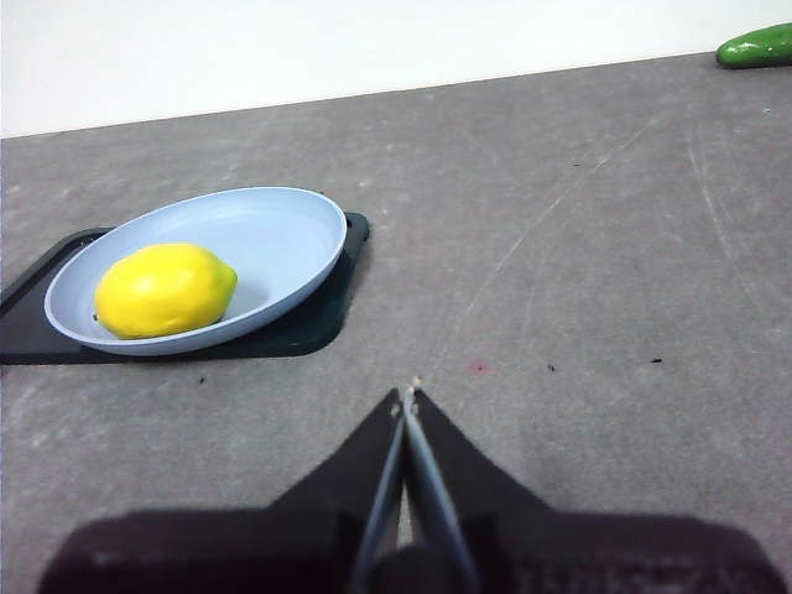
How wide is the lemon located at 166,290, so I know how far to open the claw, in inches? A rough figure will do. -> 2 in
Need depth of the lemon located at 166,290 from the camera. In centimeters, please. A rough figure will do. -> 32 cm
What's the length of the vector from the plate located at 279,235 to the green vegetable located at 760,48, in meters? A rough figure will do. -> 0.57 m
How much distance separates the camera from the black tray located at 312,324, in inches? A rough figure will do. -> 14 in
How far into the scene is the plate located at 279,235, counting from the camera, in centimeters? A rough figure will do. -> 43 cm
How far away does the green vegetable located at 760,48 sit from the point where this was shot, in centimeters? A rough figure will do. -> 61 cm
